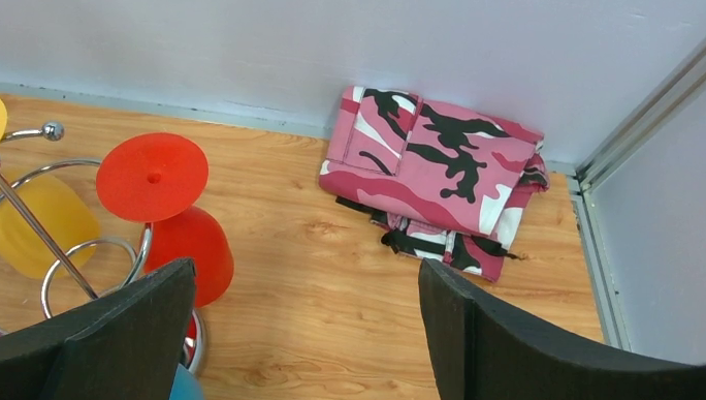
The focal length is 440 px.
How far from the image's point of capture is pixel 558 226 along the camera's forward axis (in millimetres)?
635

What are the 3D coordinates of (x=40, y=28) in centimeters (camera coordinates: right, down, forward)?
(-41.0, -22.5, 55.6)

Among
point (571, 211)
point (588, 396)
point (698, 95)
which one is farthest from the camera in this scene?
point (571, 211)

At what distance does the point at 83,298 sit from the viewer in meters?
0.472

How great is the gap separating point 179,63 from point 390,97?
0.960 feet

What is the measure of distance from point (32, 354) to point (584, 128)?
0.723 m

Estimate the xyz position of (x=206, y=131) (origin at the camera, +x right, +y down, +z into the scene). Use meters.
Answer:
(-0.210, -0.097, 0.626)

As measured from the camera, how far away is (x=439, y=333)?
125mm

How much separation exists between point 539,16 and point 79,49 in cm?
58.5

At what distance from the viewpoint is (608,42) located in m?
0.547

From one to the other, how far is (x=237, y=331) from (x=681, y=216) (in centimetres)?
54.3

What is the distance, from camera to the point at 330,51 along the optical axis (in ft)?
1.880

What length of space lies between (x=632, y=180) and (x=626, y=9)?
24.3 cm

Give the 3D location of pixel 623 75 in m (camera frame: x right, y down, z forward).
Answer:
(0.341, -0.156, 0.585)

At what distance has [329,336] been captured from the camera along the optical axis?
497 mm

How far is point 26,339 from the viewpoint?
0.077m

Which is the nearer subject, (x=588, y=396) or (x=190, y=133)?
(x=588, y=396)

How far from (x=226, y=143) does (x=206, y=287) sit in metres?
0.269

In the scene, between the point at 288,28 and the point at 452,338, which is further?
the point at 288,28

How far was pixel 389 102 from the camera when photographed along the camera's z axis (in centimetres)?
59.1

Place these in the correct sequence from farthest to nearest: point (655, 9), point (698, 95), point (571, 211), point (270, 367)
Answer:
point (571, 211)
point (698, 95)
point (655, 9)
point (270, 367)

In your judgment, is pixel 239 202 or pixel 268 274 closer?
pixel 268 274

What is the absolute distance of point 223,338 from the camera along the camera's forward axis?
476 millimetres
